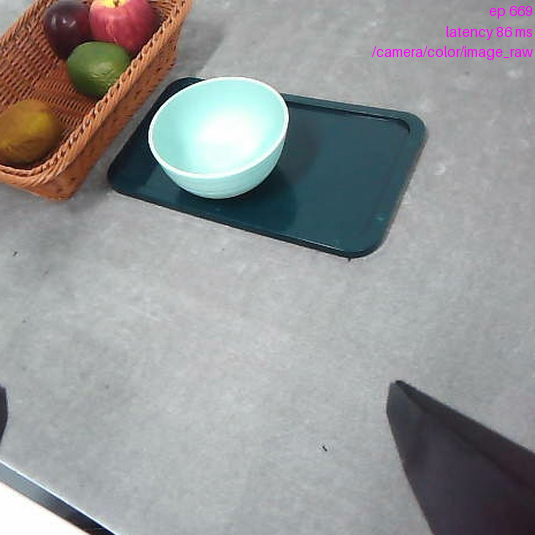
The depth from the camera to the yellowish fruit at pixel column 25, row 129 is 501 millimeters.
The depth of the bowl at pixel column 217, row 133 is 493 millimeters.
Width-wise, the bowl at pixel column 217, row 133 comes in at 116 millimeters.
